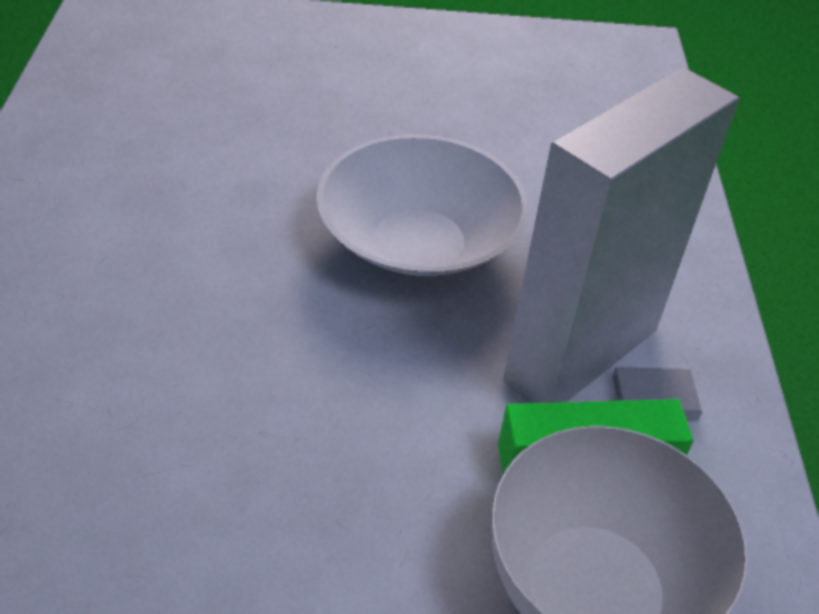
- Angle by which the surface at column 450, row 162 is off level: 49°
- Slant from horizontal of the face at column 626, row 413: 0°
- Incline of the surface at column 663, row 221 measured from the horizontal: 90°
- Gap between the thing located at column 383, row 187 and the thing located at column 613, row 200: 2 in
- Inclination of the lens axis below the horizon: 46°
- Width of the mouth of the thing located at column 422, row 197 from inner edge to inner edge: 6 in
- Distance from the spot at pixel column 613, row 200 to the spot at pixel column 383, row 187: 11 in
